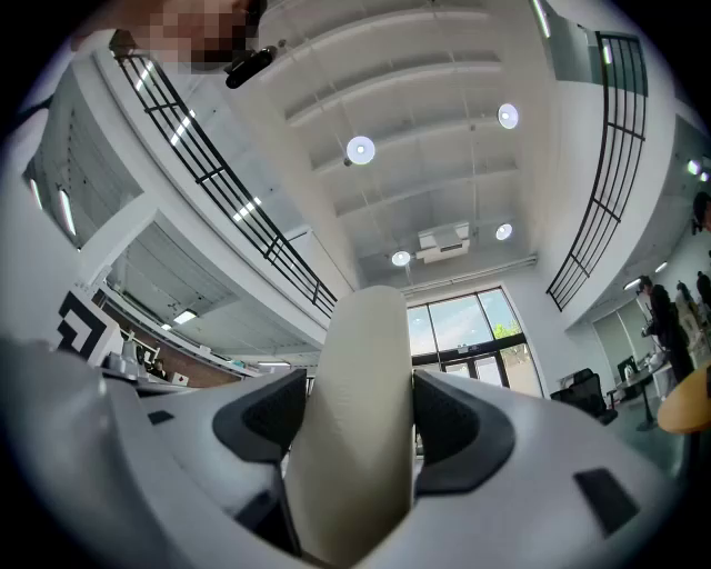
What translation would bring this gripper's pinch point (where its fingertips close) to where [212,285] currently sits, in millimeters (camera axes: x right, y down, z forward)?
(-2185, -88, 1956)

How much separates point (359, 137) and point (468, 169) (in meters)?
3.381

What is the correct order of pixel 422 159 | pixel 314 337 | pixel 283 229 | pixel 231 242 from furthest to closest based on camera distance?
1. pixel 283 229
2. pixel 422 159
3. pixel 314 337
4. pixel 231 242

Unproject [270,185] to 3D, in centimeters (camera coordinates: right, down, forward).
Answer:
(-254.0, -295.9, 409.0)

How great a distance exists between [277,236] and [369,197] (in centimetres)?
322.3

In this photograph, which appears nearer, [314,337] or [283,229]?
[314,337]

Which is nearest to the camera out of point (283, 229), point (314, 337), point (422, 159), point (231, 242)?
point (231, 242)

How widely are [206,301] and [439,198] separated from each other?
6.214m

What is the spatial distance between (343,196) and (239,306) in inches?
160.31

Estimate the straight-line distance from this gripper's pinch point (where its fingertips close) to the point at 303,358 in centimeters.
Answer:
519.2

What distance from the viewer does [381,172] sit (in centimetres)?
410.6

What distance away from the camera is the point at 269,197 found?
4359 mm

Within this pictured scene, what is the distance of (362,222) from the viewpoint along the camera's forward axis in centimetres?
512.9

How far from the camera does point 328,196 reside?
4660mm

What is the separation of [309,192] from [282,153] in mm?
1161

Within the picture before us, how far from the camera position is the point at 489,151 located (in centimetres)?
318.4

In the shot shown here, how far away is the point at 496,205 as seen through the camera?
418.1cm

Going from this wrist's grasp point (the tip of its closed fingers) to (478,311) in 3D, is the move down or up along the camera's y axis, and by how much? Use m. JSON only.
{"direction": "down", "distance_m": 0.729}

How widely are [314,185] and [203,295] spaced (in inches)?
148.36

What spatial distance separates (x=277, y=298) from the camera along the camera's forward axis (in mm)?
2219

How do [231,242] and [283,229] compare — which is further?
[283,229]

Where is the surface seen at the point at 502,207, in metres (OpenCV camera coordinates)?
(4.712, -2.620, 4.173)

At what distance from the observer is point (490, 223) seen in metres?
4.663

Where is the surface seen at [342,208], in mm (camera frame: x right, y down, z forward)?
(-491, -2473, 4954)

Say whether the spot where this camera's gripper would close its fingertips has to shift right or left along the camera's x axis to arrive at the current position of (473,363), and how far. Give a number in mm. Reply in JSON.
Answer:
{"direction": "right", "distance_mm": 3205}

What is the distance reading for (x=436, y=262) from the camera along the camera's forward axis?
19.016ft
